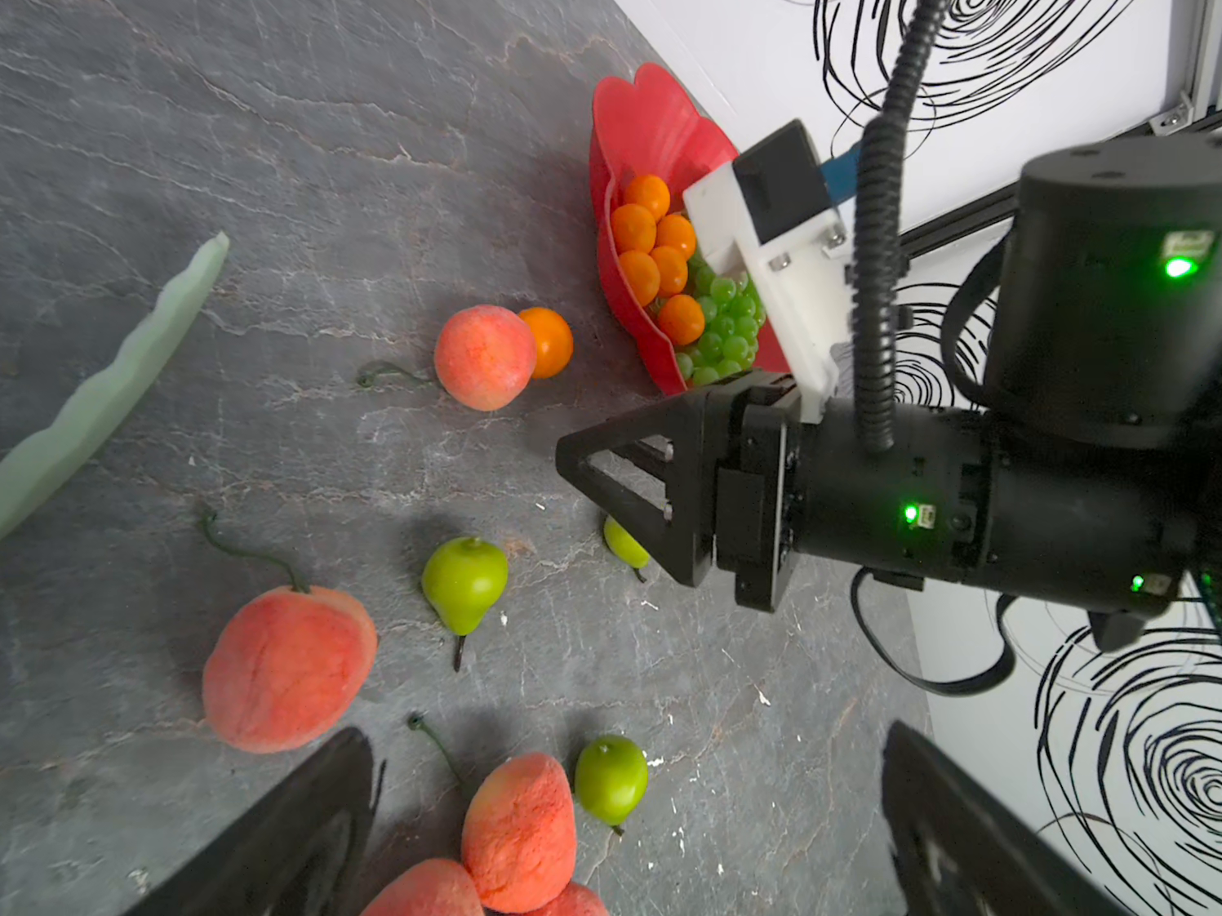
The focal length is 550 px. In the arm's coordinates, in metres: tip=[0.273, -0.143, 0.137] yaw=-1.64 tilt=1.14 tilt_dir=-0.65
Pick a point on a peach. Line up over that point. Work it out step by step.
Peach: at (517, 833)
Going straight down, the gripper lands at: (303, 725)
Gap right in the picture ≈ 0.057 m
Gap up in the picture ≈ -0.031 m
Picture right, in the arm's axes = (cos(yaw), sin(yaw)) = (cos(-1.64), sin(-1.64)) = (-0.069, -0.998)
Picture up, in the arm's axes = (-sin(yaw), cos(yaw)) = (0.998, -0.069)
Move = gap right · picture right + gap up · picture up = 0.057 · (-0.069, -0.998) + (-0.031) · (0.998, -0.069) = (-0.035, -0.055) m
Target = tip + move = (0.273, -0.143) + (-0.035, -0.055) = (0.238, -0.198) m
Length of the move = √((-0.035)² + (-0.055)²) = 0.065 m
Already lined up (within 0.02 m)? 0.065 ≥ 0.02, so no
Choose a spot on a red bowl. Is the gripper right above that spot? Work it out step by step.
Red bowl: at (654, 135)
Going straight down, the gripper lands at: (303, 725)
Gap right in the picture ≈ 0.150 m
Gap up in the picture ≈ 0.348 m
Picture right, in the arm's axes = (cos(yaw), sin(yaw)) = (cos(-1.64), sin(-1.64)) = (-0.069, -0.998)
Picture up, in the arm's axes = (-sin(yaw), cos(yaw)) = (0.998, -0.069)
Move = gap right · picture right + gap up · picture up = 0.150 · (-0.069, -0.998) + 0.348 · (0.998, -0.069) = (0.337, -0.174) m
Target = tip + move = (0.273, -0.143) + (0.337, -0.174) = (0.610, -0.317) m
Length of the move = √(0.337² + (-0.174)²) = 0.379 m
Lined up (within 0.02 m)? 0.379 ≥ 0.02, so no
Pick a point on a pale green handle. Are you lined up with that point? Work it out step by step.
Pale green handle: at (50, 455)
Going straight down, the gripper lands at: (303, 725)
Gap right in the picture ≈ -0.076 m
Gap up in the picture ≈ 0.055 m
Picture right, in the arm's axes = (cos(yaw), sin(yaw)) = (cos(-1.64), sin(-1.64)) = (-0.069, -0.998)
Picture up, in the arm's axes = (-sin(yaw), cos(yaw)) = (0.998, -0.069)
Move = gap right · picture right + gap up · picture up = -0.076 · (-0.069, -0.998) + 0.055 · (0.998, -0.069) = (0.060, 0.072) m
Target = tip + move = (0.273, -0.143) + (0.060, 0.072) = (0.333, -0.071) m
Length of the move = √(0.060² + 0.072²) = 0.094 m
Lined up (within 0.02 m)? 0.094 ≥ 0.02, so no
